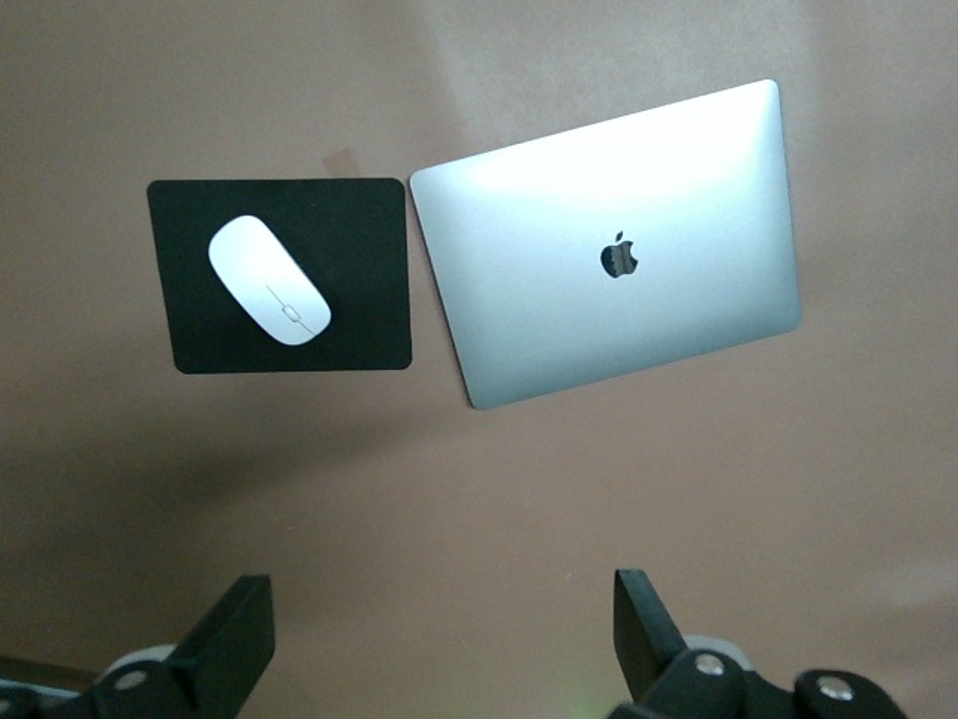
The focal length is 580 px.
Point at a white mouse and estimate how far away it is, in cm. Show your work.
Pixel: (250, 261)
Edges: (223, 226), (311, 339)
Size in the image = √((311 - 223)² + (339 - 226)²) = 143 px
True size ≈ 11.3 cm
Distance from the camera = focal length · true size / size in the image = 580 · 11.3 / 143 = 45.8 cm
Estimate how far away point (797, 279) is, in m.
0.501
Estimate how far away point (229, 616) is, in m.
0.126
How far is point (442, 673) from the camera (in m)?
0.614
